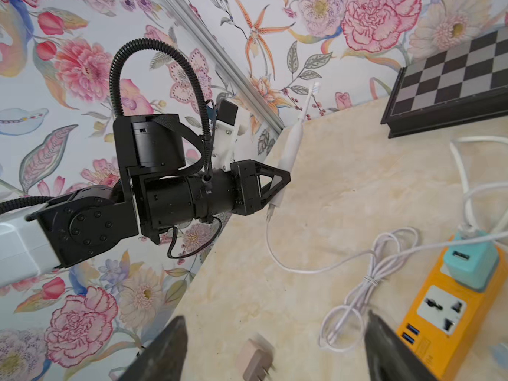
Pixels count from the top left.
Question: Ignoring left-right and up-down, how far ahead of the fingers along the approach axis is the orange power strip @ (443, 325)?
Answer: 10.0 centimeters

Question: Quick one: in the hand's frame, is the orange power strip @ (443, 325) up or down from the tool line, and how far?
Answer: down 12.7 centimeters

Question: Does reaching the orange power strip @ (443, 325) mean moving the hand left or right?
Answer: right

